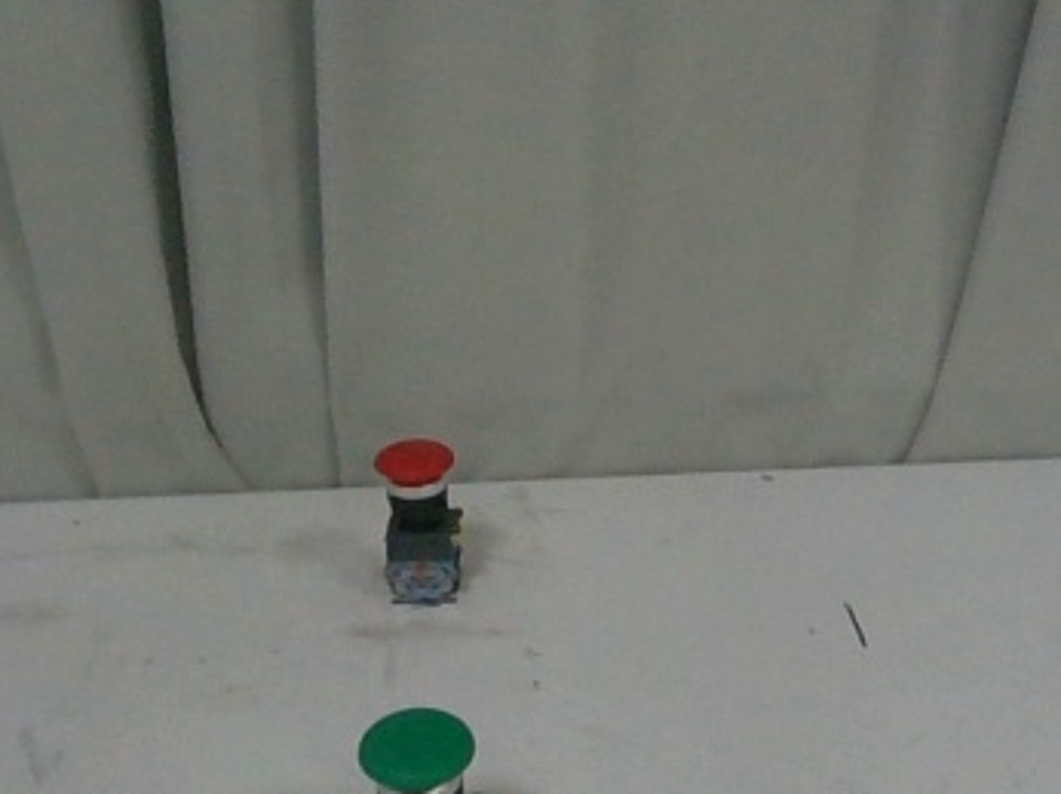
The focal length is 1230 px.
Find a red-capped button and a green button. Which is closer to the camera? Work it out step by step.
Red-capped button: at (415, 461), depth ≈ 57.7 cm
Green button: at (415, 752), depth ≈ 39.4 cm
Comparison: 39.4 < 57.7
Answer: green button
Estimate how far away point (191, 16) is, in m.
0.541
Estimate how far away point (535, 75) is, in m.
0.571
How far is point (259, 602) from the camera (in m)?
0.611
